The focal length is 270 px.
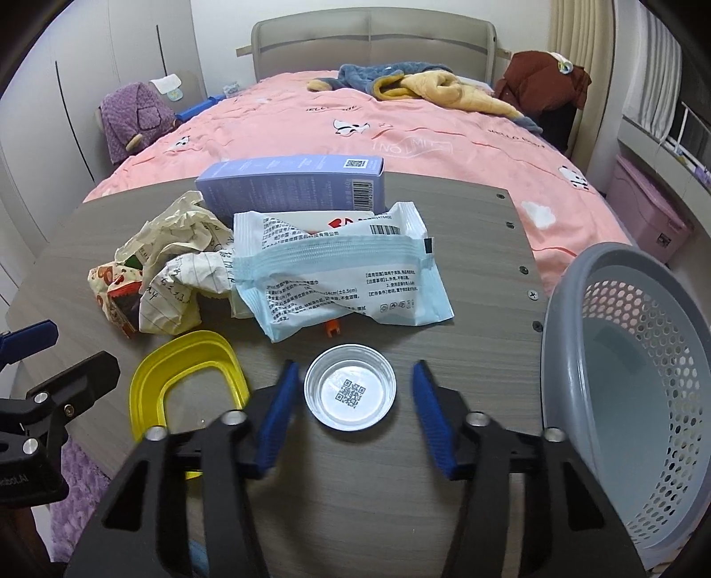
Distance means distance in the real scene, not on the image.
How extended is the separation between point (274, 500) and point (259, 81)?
251.4cm

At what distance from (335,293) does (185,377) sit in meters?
0.10

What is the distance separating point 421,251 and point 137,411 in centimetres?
18.2

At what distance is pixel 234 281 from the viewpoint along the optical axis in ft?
0.41

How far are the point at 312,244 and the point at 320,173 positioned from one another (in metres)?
0.07

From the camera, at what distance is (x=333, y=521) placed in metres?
0.09

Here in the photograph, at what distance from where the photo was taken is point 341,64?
1491mm

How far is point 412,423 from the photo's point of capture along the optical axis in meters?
0.11

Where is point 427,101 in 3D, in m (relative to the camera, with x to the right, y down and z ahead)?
(0.247, -0.678, 0.742)

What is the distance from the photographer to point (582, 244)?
308mm

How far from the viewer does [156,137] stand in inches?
42.70

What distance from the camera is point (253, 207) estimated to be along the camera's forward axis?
19.4 centimetres

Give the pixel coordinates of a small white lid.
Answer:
[350, 394]

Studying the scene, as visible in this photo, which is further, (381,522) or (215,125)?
(215,125)

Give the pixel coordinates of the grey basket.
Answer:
(631, 374)

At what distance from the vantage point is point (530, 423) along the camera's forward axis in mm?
106

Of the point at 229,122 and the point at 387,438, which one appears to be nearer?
the point at 387,438

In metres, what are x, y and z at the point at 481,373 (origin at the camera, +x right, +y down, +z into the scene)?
(0.064, 0.039, 0.125)

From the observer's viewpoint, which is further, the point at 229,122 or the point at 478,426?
the point at 229,122
